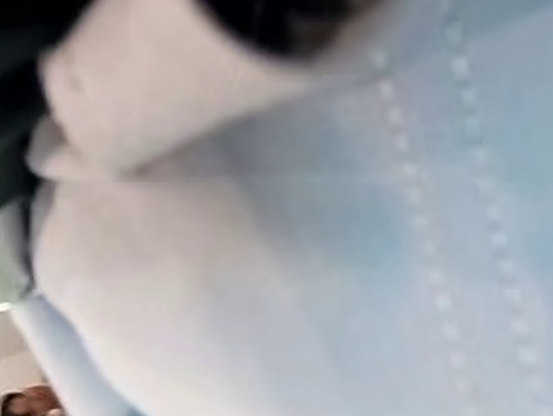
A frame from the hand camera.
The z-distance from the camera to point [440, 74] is 8.1 centimetres.
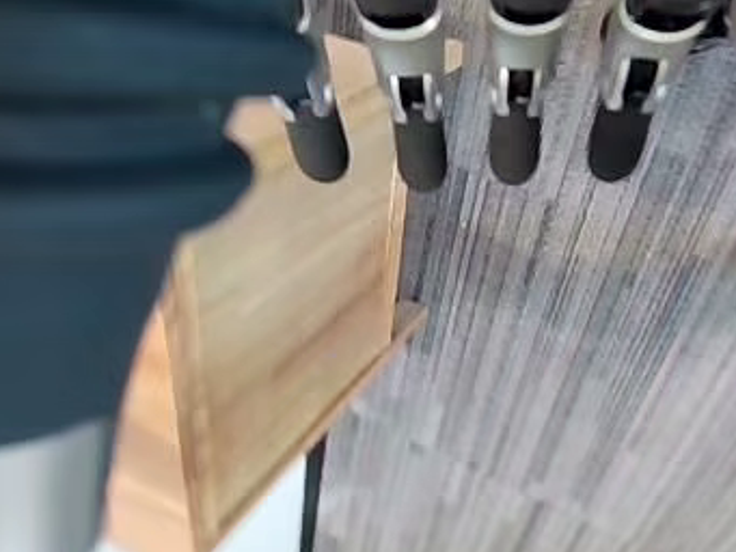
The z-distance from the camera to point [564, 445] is 82.6 centimetres.
